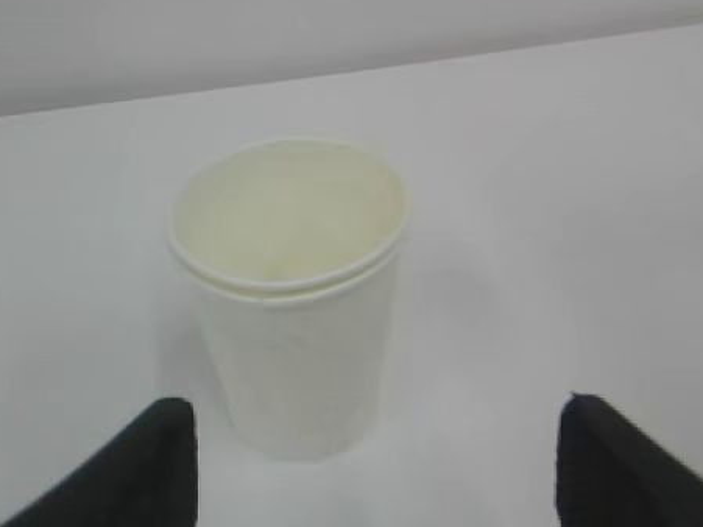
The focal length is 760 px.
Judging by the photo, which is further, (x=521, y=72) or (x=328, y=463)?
(x=521, y=72)

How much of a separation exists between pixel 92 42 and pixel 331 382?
0.307 metres

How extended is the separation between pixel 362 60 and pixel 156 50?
131 mm

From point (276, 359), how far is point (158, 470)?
11.6cm

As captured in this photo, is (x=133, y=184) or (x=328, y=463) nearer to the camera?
(x=328, y=463)

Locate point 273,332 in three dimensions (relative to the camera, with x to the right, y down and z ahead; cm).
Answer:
(-2.1, 1.9, 20.6)

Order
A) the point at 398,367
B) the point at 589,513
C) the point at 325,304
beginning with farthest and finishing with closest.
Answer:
the point at 398,367 → the point at 325,304 → the point at 589,513

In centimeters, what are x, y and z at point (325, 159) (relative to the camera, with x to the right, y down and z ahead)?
(-0.8, -3.3, 24.5)

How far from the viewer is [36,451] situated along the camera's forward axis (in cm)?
26.1

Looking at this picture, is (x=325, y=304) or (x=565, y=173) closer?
(x=325, y=304)

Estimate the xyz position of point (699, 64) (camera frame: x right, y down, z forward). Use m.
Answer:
(0.220, -0.126, 0.483)

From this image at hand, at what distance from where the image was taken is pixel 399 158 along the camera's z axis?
403mm

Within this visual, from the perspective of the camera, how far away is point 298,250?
258 millimetres

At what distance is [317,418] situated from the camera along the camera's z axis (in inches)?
9.39

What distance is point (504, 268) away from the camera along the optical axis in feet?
1.085

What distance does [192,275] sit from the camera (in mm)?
206

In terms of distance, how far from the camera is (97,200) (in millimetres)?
377

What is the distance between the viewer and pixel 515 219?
35.8cm

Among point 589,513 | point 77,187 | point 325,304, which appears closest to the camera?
point 589,513

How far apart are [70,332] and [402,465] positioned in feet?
0.469

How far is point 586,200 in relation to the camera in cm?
37.0

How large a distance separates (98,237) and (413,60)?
258mm

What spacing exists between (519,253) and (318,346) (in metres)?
0.155
